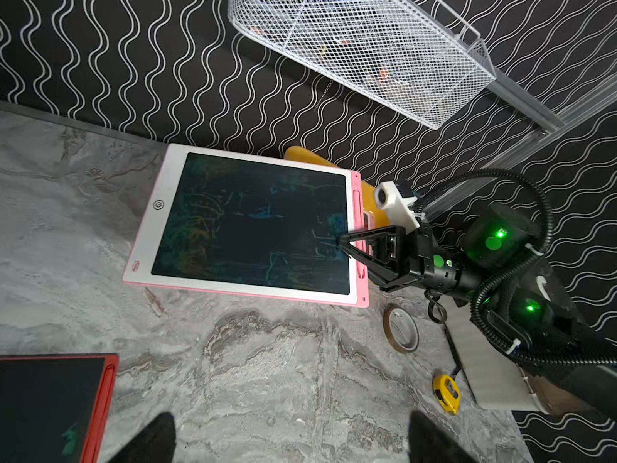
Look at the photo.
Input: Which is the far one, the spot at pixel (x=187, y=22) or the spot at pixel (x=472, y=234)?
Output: Between the spot at pixel (x=472, y=234) and the spot at pixel (x=187, y=22), the one that lies farther from the camera is the spot at pixel (x=187, y=22).
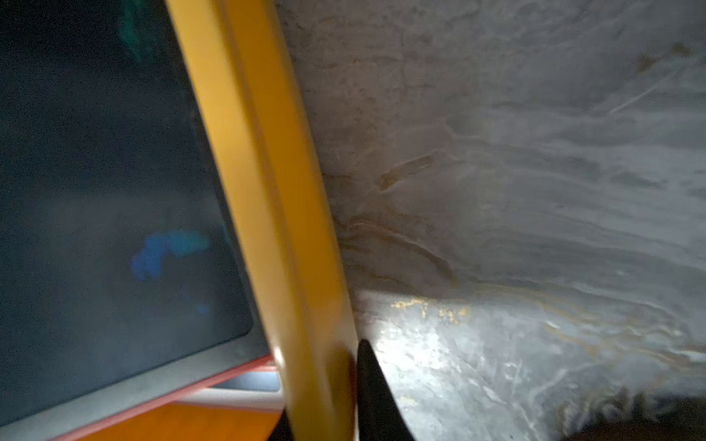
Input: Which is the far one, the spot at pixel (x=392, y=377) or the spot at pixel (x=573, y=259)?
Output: Between the spot at pixel (x=573, y=259) and the spot at pixel (x=392, y=377), the one that lies farther from the camera is the spot at pixel (x=392, y=377).
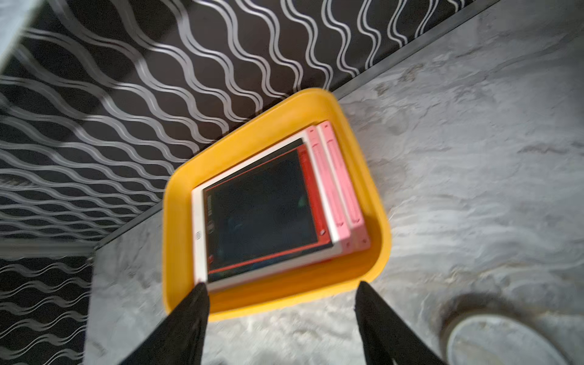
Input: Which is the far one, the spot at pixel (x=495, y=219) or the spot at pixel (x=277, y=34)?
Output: Between the spot at pixel (x=277, y=34) and the spot at pixel (x=495, y=219), the one that lies farther from the camera is the spot at pixel (x=277, y=34).
